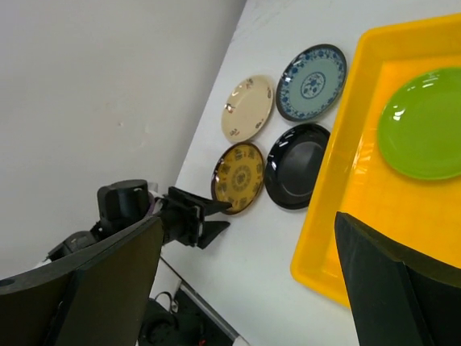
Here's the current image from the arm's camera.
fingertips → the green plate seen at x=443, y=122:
0.358 m
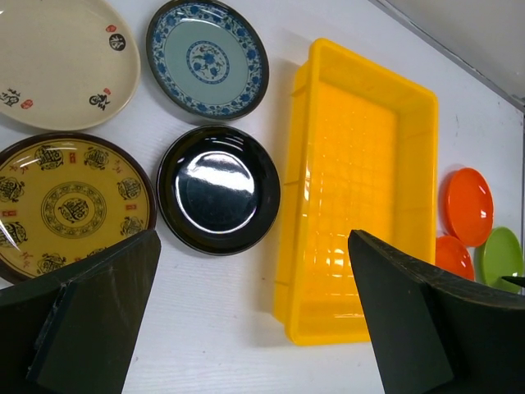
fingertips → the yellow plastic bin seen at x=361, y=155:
0.389 m
